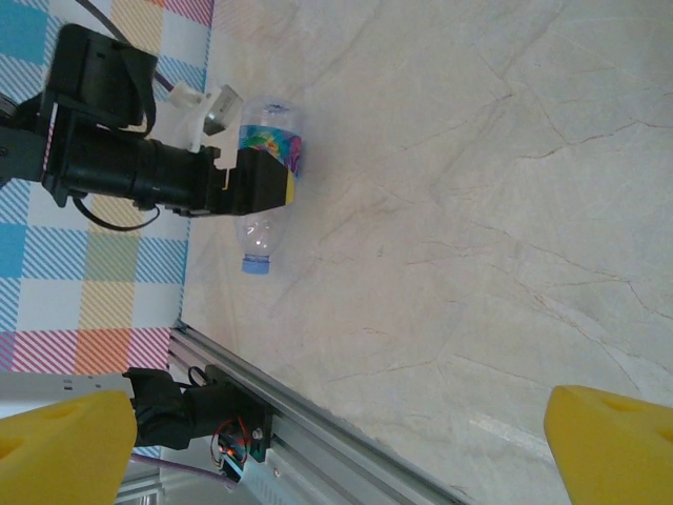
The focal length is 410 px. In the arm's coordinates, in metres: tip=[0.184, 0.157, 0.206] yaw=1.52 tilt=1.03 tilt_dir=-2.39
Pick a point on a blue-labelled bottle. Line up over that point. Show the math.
Blue-labelled bottle: pixel (271, 120)
Going straight down, the gripper lands at: (627, 361)
Gap right in the picture ≈ -0.293 m
Gap up in the picture ≈ 0.247 m
Picture right, in the arm's axes = (cos(yaw), sin(yaw)) = (cos(1.52), sin(1.52)) = (0.051, 0.999)
Picture up, in the arm's axes = (-sin(yaw), cos(yaw)) = (-0.999, 0.051)
Move = gap right × picture right + gap up × picture up = -0.293 × (0.051, 0.999) + 0.247 × (-0.999, 0.051) = (-0.262, -0.280) m
New position = tip + move = (0.184, 0.157) + (-0.262, -0.280) = (-0.078, -0.123) m
Length of the move = √((-0.262)² + (-0.280)²) = 0.383 m
Already lined up (within 0.02 m)? 0.383 ≥ 0.02, so no
